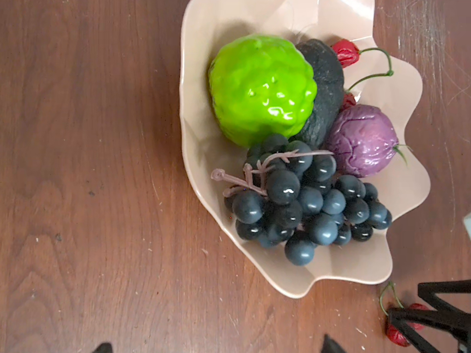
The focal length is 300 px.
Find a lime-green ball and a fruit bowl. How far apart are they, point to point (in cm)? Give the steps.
Lime-green ball: pixel (260, 73), depth ≈ 20.6 cm
Fruit bowl: pixel (290, 7), depth ≈ 27.9 cm
Offset in the image plane ≈ 8.9 cm
Depth offset = 27.9 − 20.6 = 7.3 cm
Straight-line distance = √(offset in the image plane² + depth offset²) = √(8.9² + 7.3²) = 11.5 cm
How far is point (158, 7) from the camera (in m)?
0.25
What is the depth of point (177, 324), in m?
0.23
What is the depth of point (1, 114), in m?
0.20
